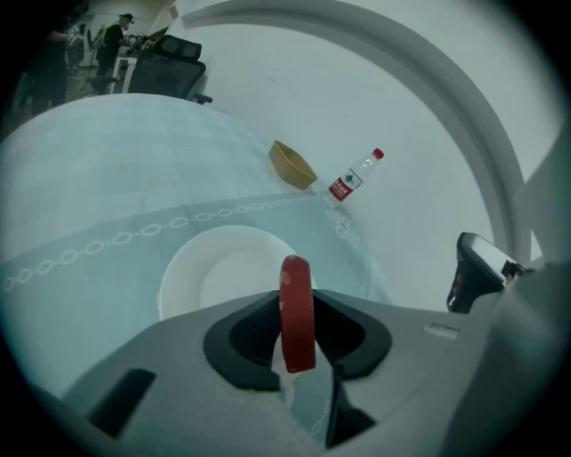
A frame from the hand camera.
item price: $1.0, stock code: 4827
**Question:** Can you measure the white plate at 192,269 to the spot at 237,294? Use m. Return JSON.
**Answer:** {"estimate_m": 0.049}

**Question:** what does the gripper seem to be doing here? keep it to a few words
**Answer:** moving a reddish item over a plate

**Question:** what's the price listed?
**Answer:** the listed price is $1.0.

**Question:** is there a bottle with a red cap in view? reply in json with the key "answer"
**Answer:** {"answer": "yes"}

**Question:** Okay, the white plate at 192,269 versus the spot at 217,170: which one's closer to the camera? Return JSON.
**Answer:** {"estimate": "white plate at 192,269"}

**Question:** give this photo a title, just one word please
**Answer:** tabletop

